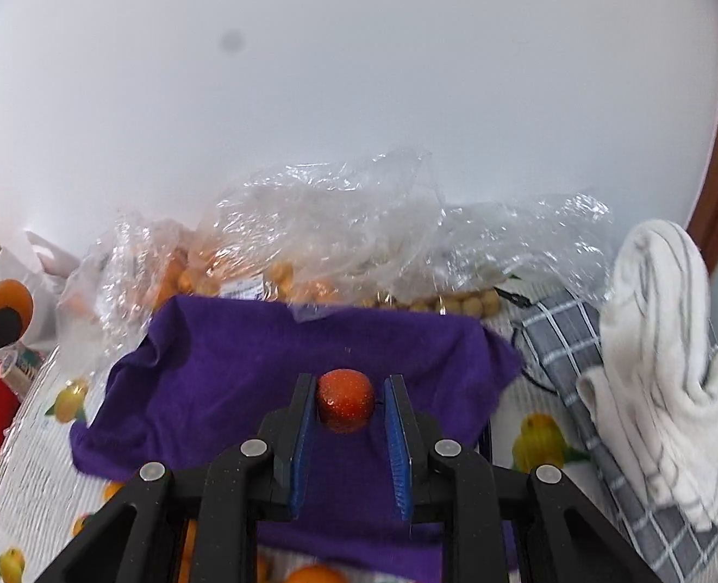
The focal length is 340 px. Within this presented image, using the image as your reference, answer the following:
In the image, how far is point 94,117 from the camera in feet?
0.977

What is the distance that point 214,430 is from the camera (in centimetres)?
25.1

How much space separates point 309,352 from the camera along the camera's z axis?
1.026 feet

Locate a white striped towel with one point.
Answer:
(670,365)

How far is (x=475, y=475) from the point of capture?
0.065 metres

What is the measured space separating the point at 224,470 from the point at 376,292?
0.846 ft

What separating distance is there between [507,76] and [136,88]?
0.412 m

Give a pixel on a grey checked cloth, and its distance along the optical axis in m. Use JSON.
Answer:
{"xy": [572, 343], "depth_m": 0.259}

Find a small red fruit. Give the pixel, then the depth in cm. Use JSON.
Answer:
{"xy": [345, 400], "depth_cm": 11.4}

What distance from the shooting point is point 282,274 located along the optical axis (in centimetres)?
34.1

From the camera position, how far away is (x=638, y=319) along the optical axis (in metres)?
0.237

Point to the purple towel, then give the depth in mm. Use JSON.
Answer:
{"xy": [246, 365], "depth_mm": 304}

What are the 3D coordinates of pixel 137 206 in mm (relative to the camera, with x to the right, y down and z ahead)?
(-315, -124, 391)

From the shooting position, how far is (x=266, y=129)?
31.8 cm

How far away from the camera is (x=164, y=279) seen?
1.106 feet

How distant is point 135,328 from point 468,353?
35.0 cm

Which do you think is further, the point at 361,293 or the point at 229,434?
the point at 361,293

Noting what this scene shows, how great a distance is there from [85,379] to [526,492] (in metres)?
0.435

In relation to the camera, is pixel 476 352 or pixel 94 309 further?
pixel 94 309

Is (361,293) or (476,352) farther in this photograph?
(361,293)

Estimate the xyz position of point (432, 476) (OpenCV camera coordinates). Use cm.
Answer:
(1.8, 4.4, 7.1)
